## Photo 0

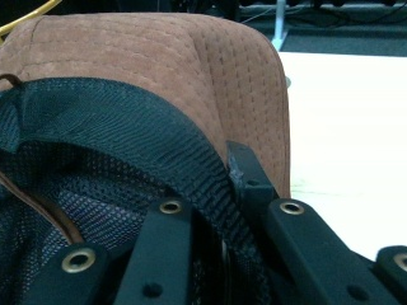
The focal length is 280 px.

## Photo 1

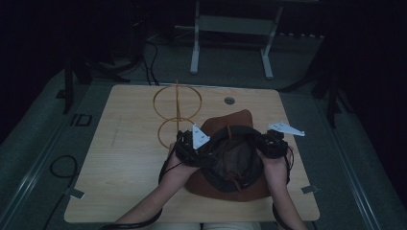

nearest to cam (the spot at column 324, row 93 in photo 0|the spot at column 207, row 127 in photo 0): The spot at column 207, row 127 in photo 0.
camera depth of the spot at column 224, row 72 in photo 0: 14.0cm.
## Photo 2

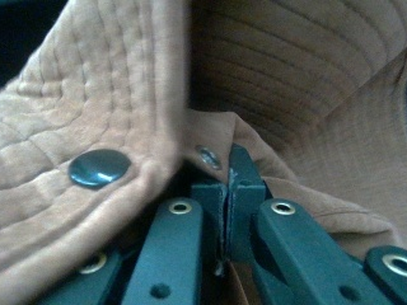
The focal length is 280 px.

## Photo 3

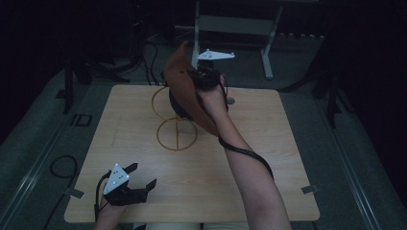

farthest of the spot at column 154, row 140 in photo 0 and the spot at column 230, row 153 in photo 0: The spot at column 230, row 153 in photo 0.
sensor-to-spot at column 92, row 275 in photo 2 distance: 5.6cm.
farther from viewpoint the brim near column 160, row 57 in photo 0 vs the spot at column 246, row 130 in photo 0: The spot at column 246, row 130 in photo 0.
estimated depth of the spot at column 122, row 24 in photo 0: 11.8cm.
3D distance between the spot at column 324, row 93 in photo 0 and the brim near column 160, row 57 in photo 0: 31.9cm.
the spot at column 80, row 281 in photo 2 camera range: 5.5cm.
